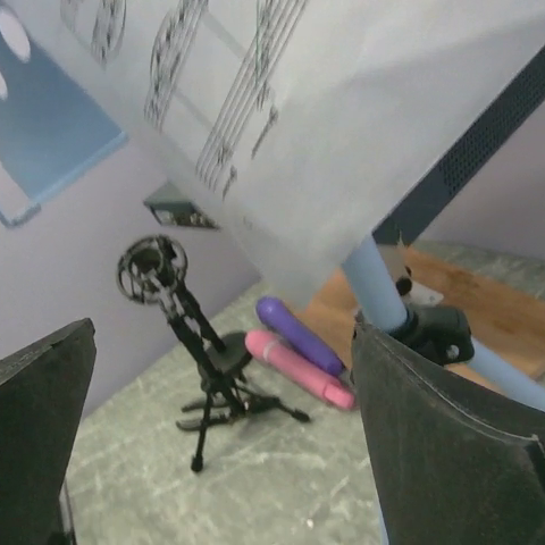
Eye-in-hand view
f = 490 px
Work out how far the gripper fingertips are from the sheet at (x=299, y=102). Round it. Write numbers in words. eight centimetres
